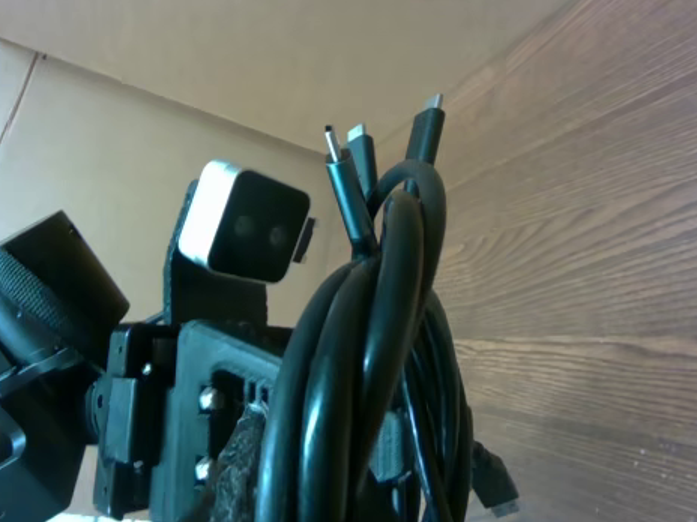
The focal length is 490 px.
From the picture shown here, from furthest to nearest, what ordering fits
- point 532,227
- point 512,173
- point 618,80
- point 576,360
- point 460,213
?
point 460,213
point 512,173
point 532,227
point 618,80
point 576,360

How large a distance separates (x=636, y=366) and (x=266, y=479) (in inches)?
15.98

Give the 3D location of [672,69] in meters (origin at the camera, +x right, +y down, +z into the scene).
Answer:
(0.270, -0.161, 0.426)

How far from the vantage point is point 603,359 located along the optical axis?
0.419 m

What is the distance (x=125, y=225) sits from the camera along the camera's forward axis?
932 millimetres

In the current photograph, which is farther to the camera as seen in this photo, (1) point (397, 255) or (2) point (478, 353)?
(2) point (478, 353)

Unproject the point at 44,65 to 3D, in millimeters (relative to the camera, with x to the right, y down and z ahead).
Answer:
(-604, -390, 913)

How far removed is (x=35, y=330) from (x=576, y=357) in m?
0.416

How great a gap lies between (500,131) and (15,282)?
0.561 meters

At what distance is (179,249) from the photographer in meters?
0.188

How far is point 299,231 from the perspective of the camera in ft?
0.679

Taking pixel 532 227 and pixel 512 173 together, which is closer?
pixel 532 227

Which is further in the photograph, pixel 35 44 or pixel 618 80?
pixel 35 44

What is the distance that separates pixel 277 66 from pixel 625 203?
540 mm

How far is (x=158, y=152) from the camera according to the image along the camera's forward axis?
0.971 m

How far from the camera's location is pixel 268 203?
0.635 ft

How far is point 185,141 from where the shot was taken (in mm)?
992

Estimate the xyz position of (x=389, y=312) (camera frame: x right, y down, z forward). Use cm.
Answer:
(0.7, 0.9, 8.1)

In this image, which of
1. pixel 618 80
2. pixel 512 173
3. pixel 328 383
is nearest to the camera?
pixel 328 383

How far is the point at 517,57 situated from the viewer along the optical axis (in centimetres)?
62.0

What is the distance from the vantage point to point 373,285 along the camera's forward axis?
3.38 inches

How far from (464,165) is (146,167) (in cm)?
64.0

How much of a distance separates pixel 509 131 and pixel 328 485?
598 millimetres
